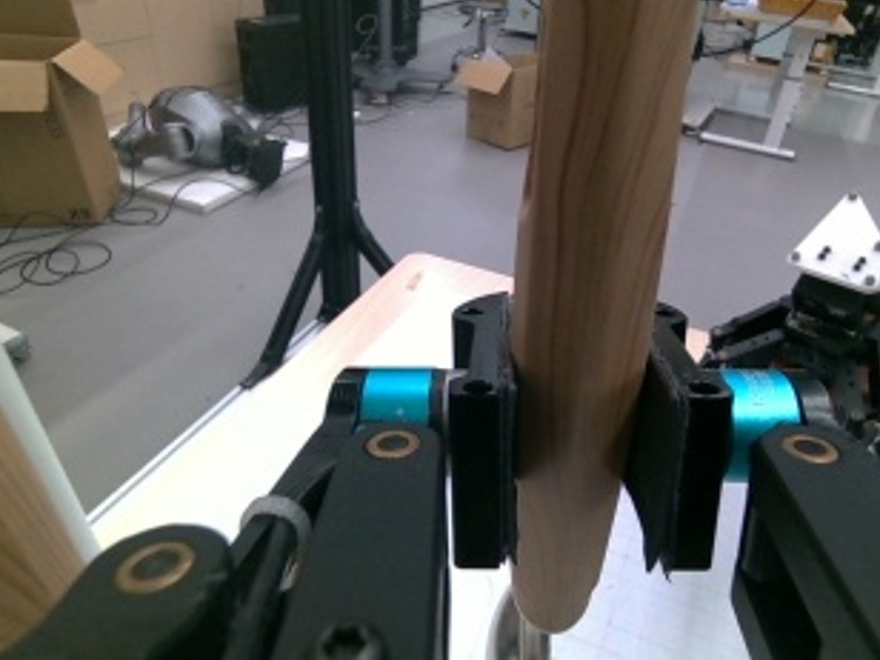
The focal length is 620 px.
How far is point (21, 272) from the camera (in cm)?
177.3
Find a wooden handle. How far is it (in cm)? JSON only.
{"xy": [618, 15], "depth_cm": 6.4}
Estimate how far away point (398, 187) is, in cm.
251.1
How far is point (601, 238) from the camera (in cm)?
7.5
